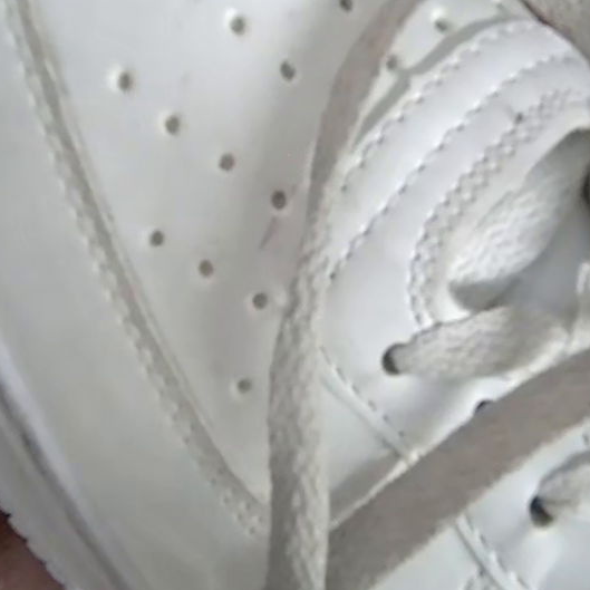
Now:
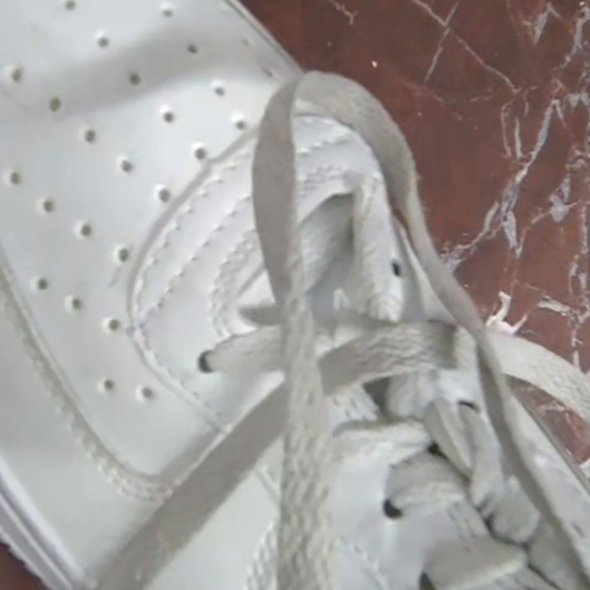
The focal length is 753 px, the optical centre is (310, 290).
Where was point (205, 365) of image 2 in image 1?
[392, 364]
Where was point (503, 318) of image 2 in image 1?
out of view
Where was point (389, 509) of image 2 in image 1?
out of view
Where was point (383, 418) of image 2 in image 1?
out of view
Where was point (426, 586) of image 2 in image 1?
out of view
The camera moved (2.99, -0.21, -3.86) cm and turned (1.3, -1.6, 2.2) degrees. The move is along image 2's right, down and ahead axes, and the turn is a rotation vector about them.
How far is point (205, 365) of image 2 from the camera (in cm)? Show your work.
Same point in image 1: (392, 364)
Lens distortion: small
With the camera's turn undone = (392, 364) rotated by (-1.3, 1.6, -2.2) degrees = (417, 378)
Parallax in x = 417 − 205 = 212 px
Pixels from centre = 417 − 310 = 107 px
Depth = (focal length × move right − pixels from centre × move ahead) / parallax = (753 × 2.99 − 107 × (-3.86)) / 212 = (2251.47 − (-413.02)) / 212 = 2664.49 / 212 = 12.6 cm
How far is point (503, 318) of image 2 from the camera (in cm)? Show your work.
Same point in image 1: out of view, so can't triangulate
Depth ≈ 23.9 cm
